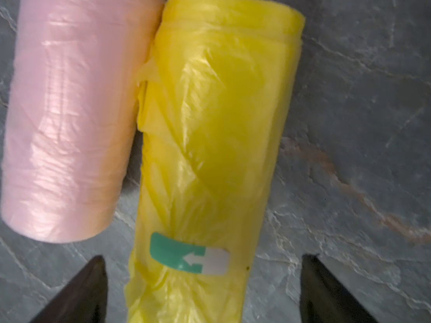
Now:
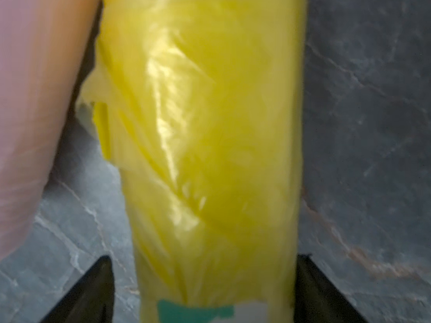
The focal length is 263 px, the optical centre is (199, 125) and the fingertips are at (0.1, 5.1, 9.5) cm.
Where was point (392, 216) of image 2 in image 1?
[419, 182]
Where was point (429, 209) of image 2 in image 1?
out of view
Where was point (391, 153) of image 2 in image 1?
[406, 124]
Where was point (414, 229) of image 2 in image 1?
out of view
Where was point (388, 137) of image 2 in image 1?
[402, 110]
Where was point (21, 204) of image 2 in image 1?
[111, 187]
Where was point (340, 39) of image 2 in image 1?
[345, 36]
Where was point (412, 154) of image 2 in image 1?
[426, 123]
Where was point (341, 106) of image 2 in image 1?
[355, 90]
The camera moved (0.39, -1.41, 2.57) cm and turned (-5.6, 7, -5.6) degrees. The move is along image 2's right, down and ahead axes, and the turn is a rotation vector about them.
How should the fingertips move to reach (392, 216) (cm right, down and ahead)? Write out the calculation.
In image 1: (419, 182)
Lens distortion: small
Corrected for the turn = (419, 182) rotated by (5.6, -7, 5.6) degrees = (361, 169)
Disparity in y = 169 − 216 = -47 px
Pixels from centre = 169 − 125 = 44 px
Depth = (focal length × move down − pixels from centre × move ahead) / disparity = (263 × (-1.41) − 44 × 2.57) / (-47) = (-370.83 − 113.08) / (-47) = -483.91 / (-47) = 10.3 cm
Right of the camera ≈ 7.6 cm
Down from the camera ≈ 3.4 cm
Offset = (right, down, depth) − fingertips = (7.6, 3.4, 10.3) − (0.1, 5.1, 9.5) = (7.5, -1.7, 0.8) cm
Between the fingers? no
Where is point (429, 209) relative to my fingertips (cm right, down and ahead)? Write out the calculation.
In image 1: out of view, so can't triangulate
Depth by eye ≈ 10.5 cm
Right of the camera ≈ 9.2 cm
Down from the camera ≈ 3.1 cm
Offset = (right, down, depth) − fingertips = (9.2, 3.1, 10.5) − (0.1, 5.1, 9.5) = (9.1, -2.0, 1.0) cm
Between the fingers? no
